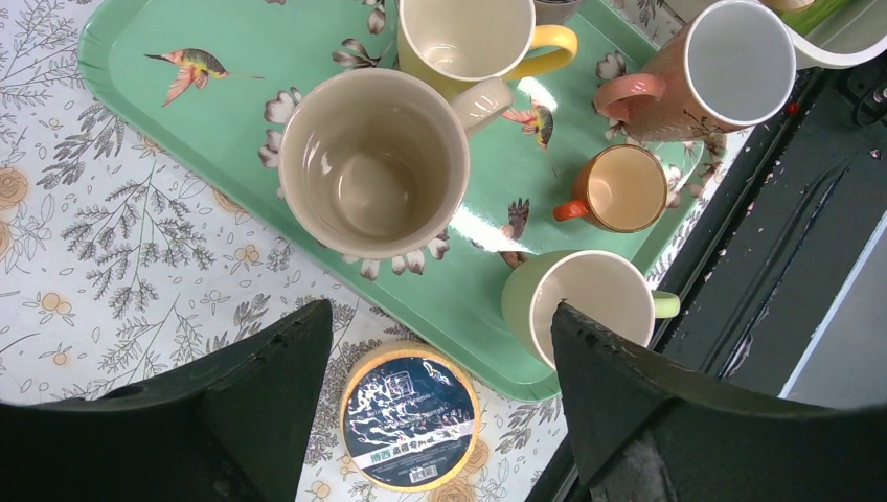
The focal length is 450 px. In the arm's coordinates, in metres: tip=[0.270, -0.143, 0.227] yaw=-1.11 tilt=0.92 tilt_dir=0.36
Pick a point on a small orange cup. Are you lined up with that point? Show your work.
Small orange cup: pixel (620, 185)
Where the gripper would land, going straight down: (406, 290)
Gap right in the picture ≈ 0.154 m
Gap up in the picture ≈ 0.079 m
Picture right, in the arm's axes = (cos(yaw), sin(yaw)) = (cos(-1.11), sin(-1.11)) = (0.445, -0.896)
Picture up, in the arm's axes = (-sin(yaw), cos(yaw)) = (0.896, 0.445)
Move = gap right × picture right + gap up × picture up = 0.154 × (0.445, -0.896) + 0.079 × (0.896, 0.445) = (0.139, -0.103) m
Goal = tip + move = (0.270, -0.143) + (0.139, -0.103) = (0.409, -0.246) m
Length of the move = √(0.139² + (-0.103)²) = 0.173 m
Lined up (within 0.02 m)? 0.173 ≥ 0.02, so no
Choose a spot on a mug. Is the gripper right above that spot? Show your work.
Mug: pixel (373, 145)
Where the gripper would land, going straight down: (406, 290)
Gap right in the picture ≈ -0.027 m
Gap up in the picture ≈ 0.105 m
Picture right, in the arm's axes = (cos(yaw), sin(yaw)) = (cos(-1.11), sin(-1.11)) = (0.445, -0.896)
Picture up, in the arm's axes = (-sin(yaw), cos(yaw)) = (0.896, 0.445)
Move = gap right × picture right + gap up × picture up = -0.027 × (0.445, -0.896) + 0.105 × (0.896, 0.445) = (0.082, 0.071) m
Goal = tip + move = (0.270, -0.143) + (0.082, 0.071) = (0.352, -0.072) m
Length of the move = √(0.082² + 0.071²) = 0.108 m
Lined up (within 0.02 m)? 0.108 ≥ 0.02, so no
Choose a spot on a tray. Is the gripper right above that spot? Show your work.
Tray: pixel (297, 41)
Where the gripper would land, going straight down: (406, 290)
Gap right in the picture ≈ -0.087 m
Gap up in the picture ≈ 0.193 m
Picture right, in the arm's axes = (cos(yaw), sin(yaw)) = (cos(-1.11), sin(-1.11)) = (0.445, -0.896)
Picture up, in the arm's axes = (-sin(yaw), cos(yaw)) = (0.896, 0.445)
Move = gap right × picture right + gap up × picture up = -0.087 × (0.445, -0.896) + 0.193 × (0.896, 0.445) = (0.134, 0.164) m
Goal = tip + move = (0.270, -0.143) + (0.134, 0.164) = (0.404, 0.021) m
Length of the move = √(0.134² + 0.164²) = 0.212 m
Lined up (within 0.02 m)? 0.212 ≥ 0.02, so no
